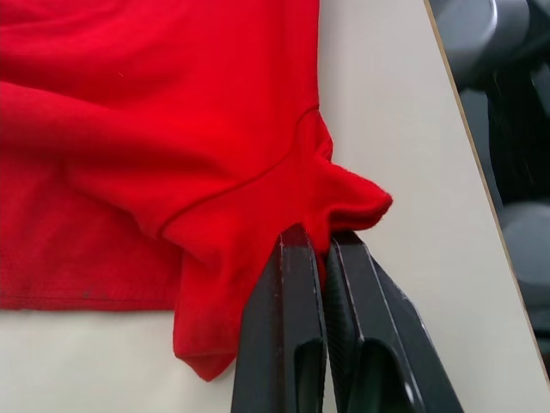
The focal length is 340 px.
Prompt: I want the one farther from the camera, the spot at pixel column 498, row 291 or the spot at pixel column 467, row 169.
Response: The spot at pixel column 467, row 169.

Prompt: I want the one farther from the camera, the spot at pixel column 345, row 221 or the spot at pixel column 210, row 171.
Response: The spot at pixel column 210, row 171.

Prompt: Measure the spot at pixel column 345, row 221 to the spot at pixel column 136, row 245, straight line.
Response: 8.9 cm.

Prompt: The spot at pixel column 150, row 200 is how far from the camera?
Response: 12.6 cm.

